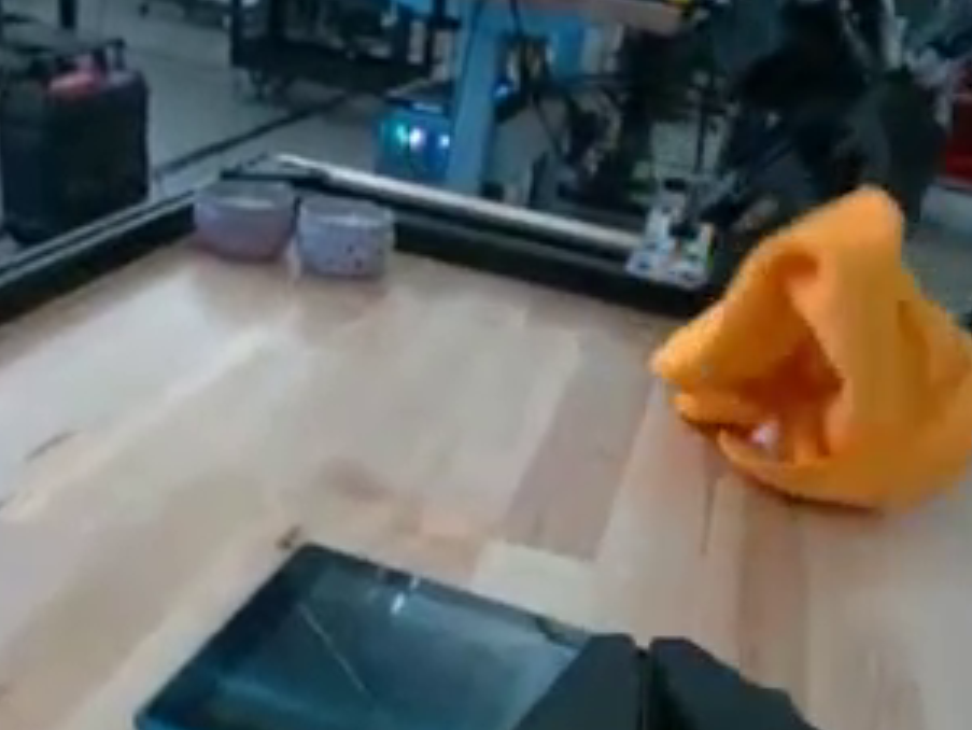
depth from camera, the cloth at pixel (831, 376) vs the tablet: farther
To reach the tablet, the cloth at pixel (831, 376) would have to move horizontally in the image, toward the left.
